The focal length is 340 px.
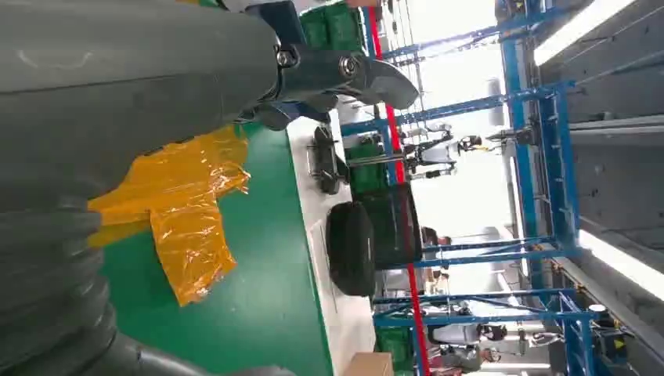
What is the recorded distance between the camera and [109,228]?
323 millimetres
